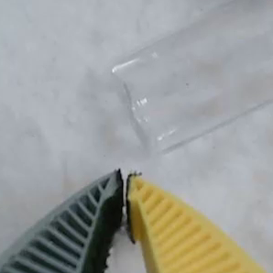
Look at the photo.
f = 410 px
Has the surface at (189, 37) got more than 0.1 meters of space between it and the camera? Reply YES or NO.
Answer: YES
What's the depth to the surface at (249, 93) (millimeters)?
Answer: About 166 millimeters
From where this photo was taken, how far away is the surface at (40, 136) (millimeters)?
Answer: About 192 millimeters
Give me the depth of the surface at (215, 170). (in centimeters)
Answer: About 16.1 centimeters
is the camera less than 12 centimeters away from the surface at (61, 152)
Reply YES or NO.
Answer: NO
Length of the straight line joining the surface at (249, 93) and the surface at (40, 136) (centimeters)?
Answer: About 9.5 centimeters
